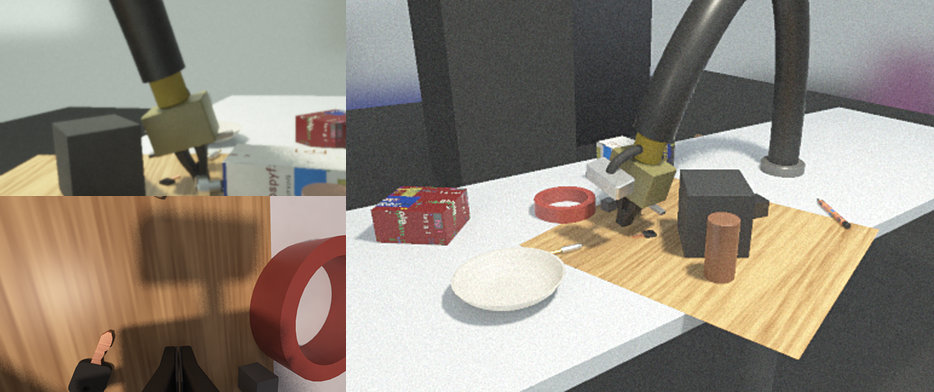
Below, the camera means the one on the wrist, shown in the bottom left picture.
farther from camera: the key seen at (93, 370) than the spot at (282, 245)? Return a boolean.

False

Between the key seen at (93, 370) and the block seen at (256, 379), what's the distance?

Just about 105 millimeters.

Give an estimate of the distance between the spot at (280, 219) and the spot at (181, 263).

Around 81 millimeters, point to point.

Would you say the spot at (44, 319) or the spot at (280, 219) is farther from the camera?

I think the spot at (280, 219).

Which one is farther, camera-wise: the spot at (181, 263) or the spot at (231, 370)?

It would be the spot at (231, 370).

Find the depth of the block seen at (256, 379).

100 millimeters.

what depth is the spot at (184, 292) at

Estimated at 94 millimeters.

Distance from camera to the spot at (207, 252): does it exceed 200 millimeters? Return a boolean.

False

